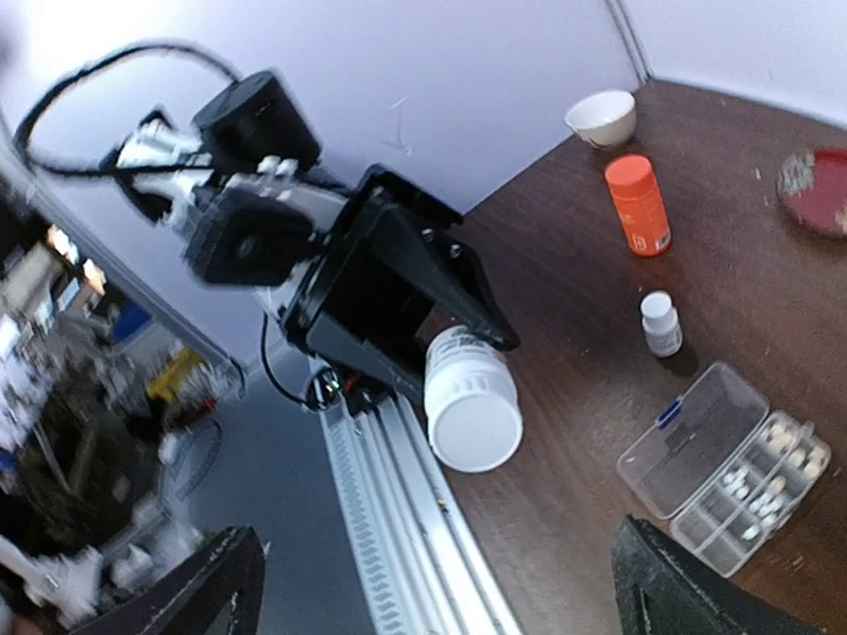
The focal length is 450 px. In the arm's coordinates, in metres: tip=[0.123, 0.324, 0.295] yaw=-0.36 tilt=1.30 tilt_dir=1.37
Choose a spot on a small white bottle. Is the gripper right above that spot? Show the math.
Small white bottle: at (659, 324)
Where the gripper would land: (633, 630)
Offset right in the image ≈ 0.096 m
Offset up in the image ≈ 0.232 m
Image right, in the arm's axes = (cos(yaw), sin(yaw)) = (cos(-0.36), sin(-0.36)) = (0.936, -0.352)
Image up, in the arm's axes = (-sin(yaw), cos(yaw)) = (0.352, 0.936)
Move = offset right · image right + offset up · image up = 0.096 · (0.936, -0.352) + 0.232 · (0.352, 0.936) = (0.172, 0.183) m
Target = tip + move = (0.123, 0.324) + (0.172, 0.183) = (0.295, 0.507) m
Length of the move = √(0.172² + 0.183²) = 0.251 m
Lined up (within 0.02 m)? 0.251 ≥ 0.02, so no
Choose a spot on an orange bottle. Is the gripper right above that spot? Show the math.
Orange bottle: at (638, 205)
Where the gripper would land: (633, 630)
Offset right in the image ≈ 0.135 m
Offset up in the image ≈ 0.360 m
Image right, in the arm's axes = (cos(yaw), sin(yaw)) = (cos(-0.36), sin(-0.36)) = (0.936, -0.352)
Image up, in the arm's axes = (-sin(yaw), cos(yaw)) = (0.352, 0.936)
Move = offset right · image right + offset up · image up = 0.135 · (0.936, -0.352) + 0.360 · (0.352, 0.936) = (0.253, 0.289) m
Target = tip + move = (0.123, 0.324) + (0.253, 0.289) = (0.376, 0.613) m
Length of the move = √(0.253² + 0.289²) = 0.384 m
Lined up (within 0.02 m)? 0.384 ≥ 0.02, so no
